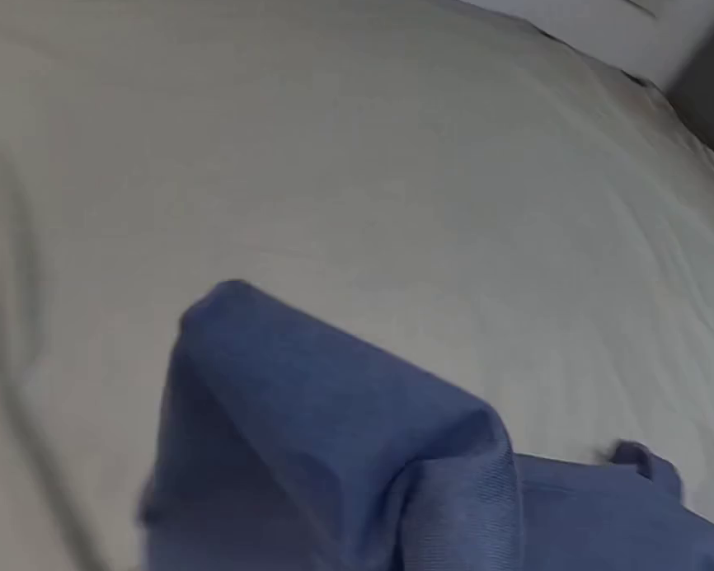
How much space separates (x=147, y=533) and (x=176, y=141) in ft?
1.075

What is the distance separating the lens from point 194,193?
36.3 cm

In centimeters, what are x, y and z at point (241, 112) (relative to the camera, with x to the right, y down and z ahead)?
(-12.1, -17.6, 45.9)

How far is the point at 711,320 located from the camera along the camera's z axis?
0.441m

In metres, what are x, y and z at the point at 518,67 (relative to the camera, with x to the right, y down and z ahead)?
(0.277, -0.428, 0.813)

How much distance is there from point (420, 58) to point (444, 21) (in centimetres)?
30.6

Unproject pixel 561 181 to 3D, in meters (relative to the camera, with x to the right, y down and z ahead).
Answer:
(0.242, -0.136, 0.535)

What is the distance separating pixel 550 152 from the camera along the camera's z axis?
58.2 cm

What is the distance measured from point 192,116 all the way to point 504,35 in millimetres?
834

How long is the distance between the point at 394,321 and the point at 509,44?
34.37 inches

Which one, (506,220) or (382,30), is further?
(382,30)

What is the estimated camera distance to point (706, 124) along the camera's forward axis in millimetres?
1019

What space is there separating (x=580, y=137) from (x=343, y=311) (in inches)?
21.94

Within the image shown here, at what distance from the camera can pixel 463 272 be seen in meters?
0.372

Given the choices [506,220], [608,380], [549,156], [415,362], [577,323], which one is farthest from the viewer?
[549,156]

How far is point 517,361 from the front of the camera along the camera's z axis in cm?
32.3

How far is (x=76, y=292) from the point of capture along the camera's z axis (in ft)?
0.923

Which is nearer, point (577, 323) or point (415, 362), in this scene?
point (415, 362)

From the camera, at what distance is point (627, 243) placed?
19.20 inches

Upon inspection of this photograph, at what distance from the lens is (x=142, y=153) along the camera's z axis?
0.385 m

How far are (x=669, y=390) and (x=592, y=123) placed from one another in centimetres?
56.3

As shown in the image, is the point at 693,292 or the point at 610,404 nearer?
the point at 610,404

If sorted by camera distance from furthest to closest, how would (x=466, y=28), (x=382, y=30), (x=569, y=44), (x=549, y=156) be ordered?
(x=569, y=44)
(x=466, y=28)
(x=382, y=30)
(x=549, y=156)
